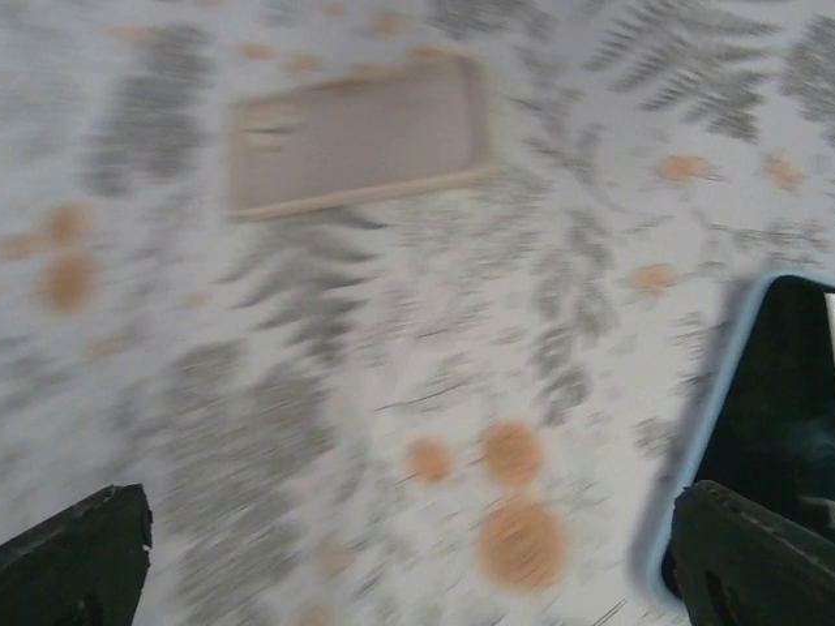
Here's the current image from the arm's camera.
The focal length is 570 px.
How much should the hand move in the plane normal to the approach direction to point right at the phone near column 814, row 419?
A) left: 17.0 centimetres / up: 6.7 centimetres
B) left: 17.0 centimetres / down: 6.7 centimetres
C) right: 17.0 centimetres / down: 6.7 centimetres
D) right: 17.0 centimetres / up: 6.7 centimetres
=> C
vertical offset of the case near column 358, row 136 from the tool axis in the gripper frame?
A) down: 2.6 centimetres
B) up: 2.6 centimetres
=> B
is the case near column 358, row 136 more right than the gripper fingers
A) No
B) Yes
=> A
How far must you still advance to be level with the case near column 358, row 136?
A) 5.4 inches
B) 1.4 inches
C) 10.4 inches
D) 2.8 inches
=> C
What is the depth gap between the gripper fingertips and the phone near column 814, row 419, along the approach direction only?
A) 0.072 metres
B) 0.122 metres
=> B
